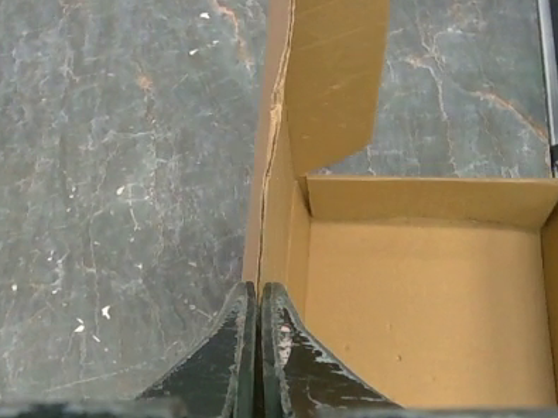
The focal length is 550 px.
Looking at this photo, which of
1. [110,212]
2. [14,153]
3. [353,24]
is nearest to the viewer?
[353,24]

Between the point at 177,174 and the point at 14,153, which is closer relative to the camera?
the point at 177,174

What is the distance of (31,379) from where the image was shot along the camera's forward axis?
42.7cm

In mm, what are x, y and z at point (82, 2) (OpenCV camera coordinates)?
(-215, -226, 599)

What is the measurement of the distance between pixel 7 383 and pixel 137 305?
120mm

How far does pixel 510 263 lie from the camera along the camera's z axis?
41.5cm

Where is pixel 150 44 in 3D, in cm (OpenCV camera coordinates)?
(-13.1, -16.7, 56.0)

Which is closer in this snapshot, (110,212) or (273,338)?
(273,338)

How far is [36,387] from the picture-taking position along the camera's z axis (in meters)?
0.424

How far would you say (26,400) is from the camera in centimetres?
42.0

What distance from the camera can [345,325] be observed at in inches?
16.08

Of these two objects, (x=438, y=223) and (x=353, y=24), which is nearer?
(x=353, y=24)

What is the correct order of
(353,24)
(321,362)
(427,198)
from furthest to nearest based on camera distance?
(427,198), (353,24), (321,362)

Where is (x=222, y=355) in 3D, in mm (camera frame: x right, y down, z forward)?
(-10, 25, 94)

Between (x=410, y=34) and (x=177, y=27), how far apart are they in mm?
232

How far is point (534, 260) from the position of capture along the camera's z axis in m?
0.414

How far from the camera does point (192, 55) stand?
547 mm

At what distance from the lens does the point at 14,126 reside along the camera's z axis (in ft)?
1.764

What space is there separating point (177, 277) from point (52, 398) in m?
0.134

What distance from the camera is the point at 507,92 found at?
48.5 centimetres

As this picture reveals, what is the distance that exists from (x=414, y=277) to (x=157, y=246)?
21.1cm

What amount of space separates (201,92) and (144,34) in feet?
0.336

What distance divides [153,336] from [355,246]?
0.571ft
